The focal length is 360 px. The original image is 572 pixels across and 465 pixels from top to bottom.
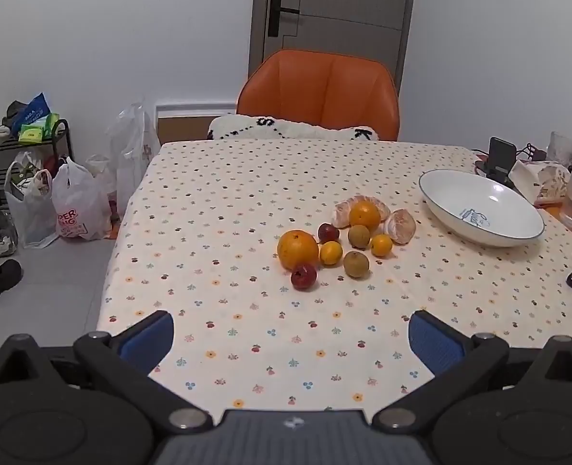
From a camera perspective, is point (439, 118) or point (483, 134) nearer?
point (483, 134)

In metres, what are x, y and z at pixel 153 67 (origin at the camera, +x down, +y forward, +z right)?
(-0.835, 1.595, -0.678)

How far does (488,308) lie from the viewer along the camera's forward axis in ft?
1.077

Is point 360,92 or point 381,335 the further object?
point 360,92

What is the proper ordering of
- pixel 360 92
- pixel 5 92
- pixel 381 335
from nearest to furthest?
pixel 381 335 → pixel 360 92 → pixel 5 92

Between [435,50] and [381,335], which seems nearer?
[381,335]

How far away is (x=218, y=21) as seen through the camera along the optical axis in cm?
154.2

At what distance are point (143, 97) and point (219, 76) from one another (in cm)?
41.2

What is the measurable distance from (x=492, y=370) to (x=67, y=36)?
2033mm

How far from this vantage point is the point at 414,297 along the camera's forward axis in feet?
1.114

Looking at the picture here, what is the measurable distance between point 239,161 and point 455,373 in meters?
0.556

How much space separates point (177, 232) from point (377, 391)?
0.908ft

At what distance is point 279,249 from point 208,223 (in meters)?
0.112

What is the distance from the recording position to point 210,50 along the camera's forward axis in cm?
162.0

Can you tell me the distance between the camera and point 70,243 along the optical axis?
151.8 cm

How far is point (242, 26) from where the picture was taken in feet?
5.181

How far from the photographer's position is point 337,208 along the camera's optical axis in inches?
17.51

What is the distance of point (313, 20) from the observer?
1.615 metres

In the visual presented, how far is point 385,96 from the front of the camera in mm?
914

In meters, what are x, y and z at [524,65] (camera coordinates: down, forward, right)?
(-0.616, 0.998, 0.876)

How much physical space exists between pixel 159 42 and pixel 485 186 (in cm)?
164.5

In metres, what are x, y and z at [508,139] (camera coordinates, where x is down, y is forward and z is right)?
(-0.357, 1.152, 0.856)

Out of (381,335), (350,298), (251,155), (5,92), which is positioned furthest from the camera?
(5,92)
